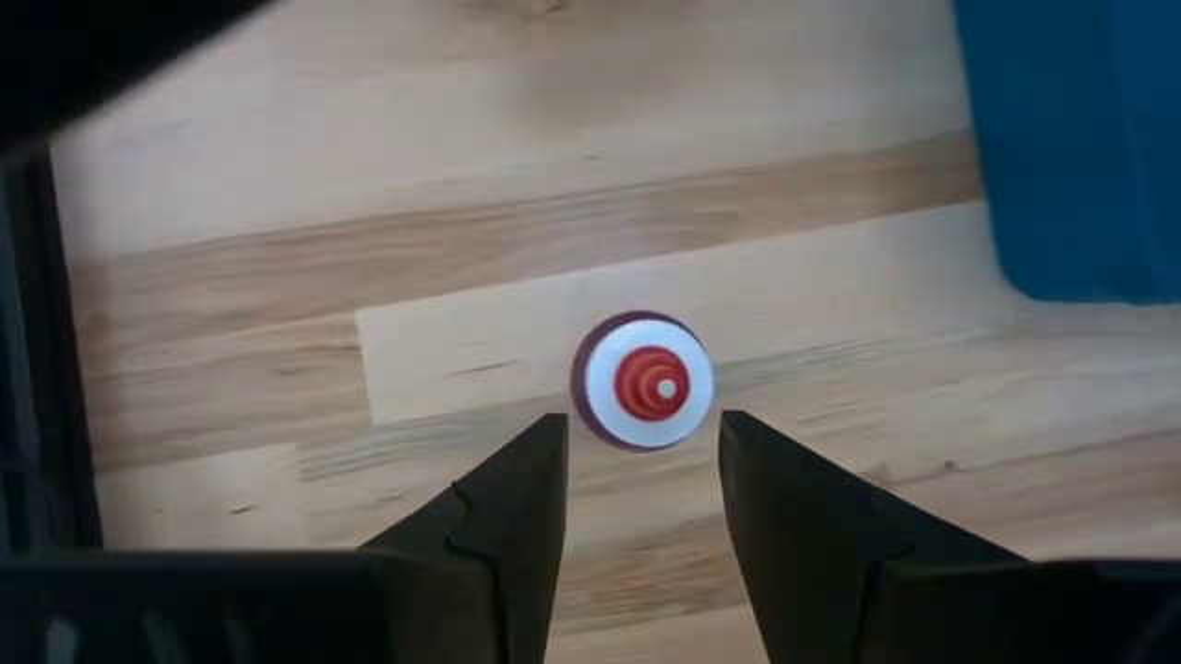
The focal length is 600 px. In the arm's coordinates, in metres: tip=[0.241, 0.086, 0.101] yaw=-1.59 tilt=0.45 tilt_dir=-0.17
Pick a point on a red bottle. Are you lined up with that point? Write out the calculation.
Red bottle: at (643, 384)
Spot straight below the gripper: (641, 437)
Gap right in the image ≈ 0.000 m
Gap up in the image ≈ 0.011 m
Image right, in the arm's axes = (cos(yaw), sin(yaw)) = (cos(-1.59), sin(-1.59)) = (-0.019, -1.000)
Image up, in the arm's axes = (-sin(yaw), cos(yaw)) = (1.000, -0.019)
Move = gap right × image right + gap up × image up = 0.000 × (-0.019, -1.000) + 0.011 × (1.000, -0.019) = (0.011, 0.000) m
Goal = tip + move = (0.241, 0.086) + (0.011, 0.000) = (0.252, 0.086) m
Distance to move = √(0.011² + 0.000²) = 0.011 m
Lined up (within 0.02 m)? 0.011 < 0.02, so yes
